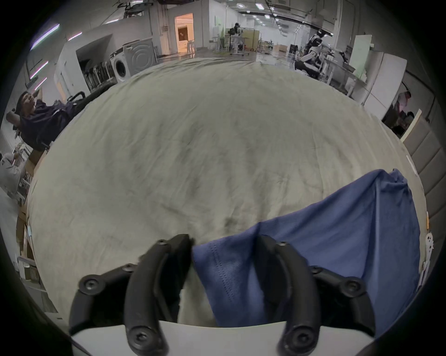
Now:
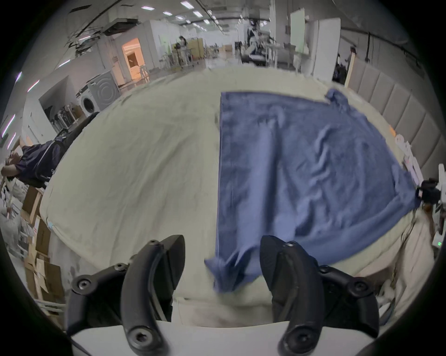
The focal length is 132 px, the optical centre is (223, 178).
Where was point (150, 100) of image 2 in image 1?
[155, 92]
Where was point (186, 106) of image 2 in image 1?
[182, 129]
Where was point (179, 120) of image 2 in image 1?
[155, 167]
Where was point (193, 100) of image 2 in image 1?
[201, 117]
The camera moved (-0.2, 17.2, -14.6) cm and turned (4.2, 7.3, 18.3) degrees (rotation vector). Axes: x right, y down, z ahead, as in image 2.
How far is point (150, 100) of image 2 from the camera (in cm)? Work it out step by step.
In image 1: (155, 92)
Lens distortion: too large to triangulate
Estimated depth ≈ 42.9 cm
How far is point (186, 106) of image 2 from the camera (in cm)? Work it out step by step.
In image 1: (182, 129)
Lens distortion: too large to triangulate
Estimated depth ≈ 33.9 cm
